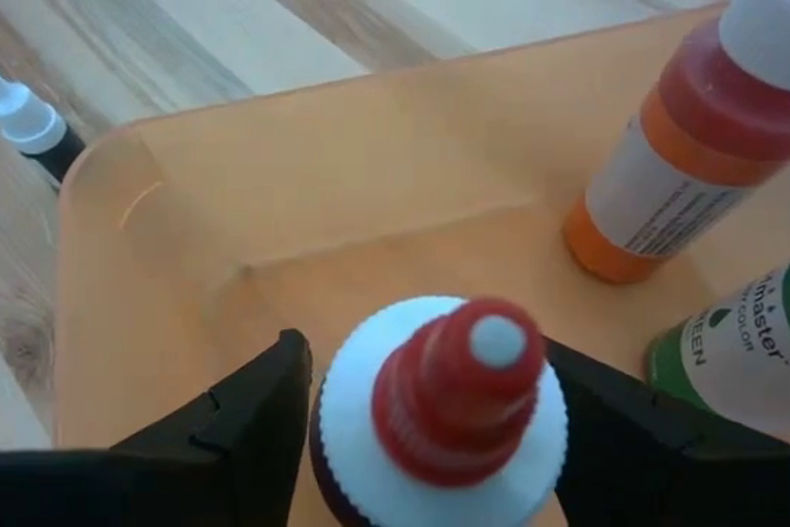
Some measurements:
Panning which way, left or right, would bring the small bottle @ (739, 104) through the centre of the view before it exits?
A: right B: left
A
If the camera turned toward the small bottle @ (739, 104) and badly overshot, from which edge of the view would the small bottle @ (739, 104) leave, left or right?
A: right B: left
B
